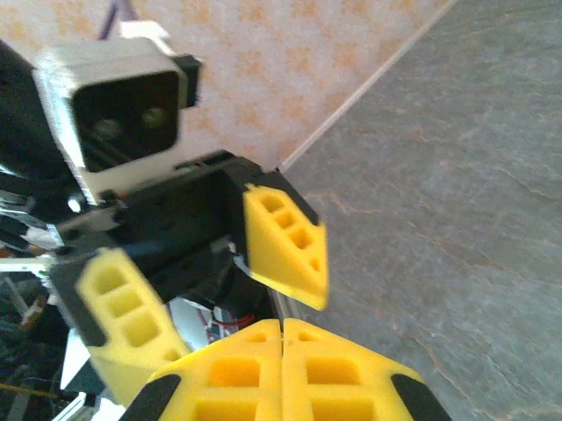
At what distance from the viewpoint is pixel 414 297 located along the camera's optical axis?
0.36 meters

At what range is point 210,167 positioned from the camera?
0.602ft

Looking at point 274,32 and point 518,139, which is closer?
point 518,139

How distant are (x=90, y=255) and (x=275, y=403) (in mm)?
109

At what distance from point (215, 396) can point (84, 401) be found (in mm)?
802

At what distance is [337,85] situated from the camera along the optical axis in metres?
0.70

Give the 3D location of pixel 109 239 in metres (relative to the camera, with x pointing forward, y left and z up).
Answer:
(0.141, 0.072, -0.013)

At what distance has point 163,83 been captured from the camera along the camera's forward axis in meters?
0.12

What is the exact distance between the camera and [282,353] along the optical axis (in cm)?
7.1

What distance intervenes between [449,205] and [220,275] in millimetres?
291

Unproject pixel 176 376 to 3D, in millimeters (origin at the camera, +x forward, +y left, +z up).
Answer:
(62, 20, -31)

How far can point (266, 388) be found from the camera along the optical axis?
58mm

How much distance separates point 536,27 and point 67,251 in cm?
55.1

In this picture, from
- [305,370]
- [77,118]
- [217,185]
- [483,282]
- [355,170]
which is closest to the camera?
[305,370]

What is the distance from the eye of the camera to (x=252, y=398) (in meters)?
0.06

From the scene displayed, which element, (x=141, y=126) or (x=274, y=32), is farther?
(x=274, y=32)

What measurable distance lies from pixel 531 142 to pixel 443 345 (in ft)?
0.75

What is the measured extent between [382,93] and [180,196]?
498mm

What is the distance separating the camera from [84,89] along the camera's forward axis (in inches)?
4.17

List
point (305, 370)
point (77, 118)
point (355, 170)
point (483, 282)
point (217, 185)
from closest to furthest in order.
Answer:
point (305, 370)
point (77, 118)
point (217, 185)
point (483, 282)
point (355, 170)

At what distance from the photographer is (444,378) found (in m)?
0.30

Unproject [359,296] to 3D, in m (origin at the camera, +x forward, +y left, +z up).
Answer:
(0.403, -0.088, -0.105)

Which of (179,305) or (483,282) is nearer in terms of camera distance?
(483,282)
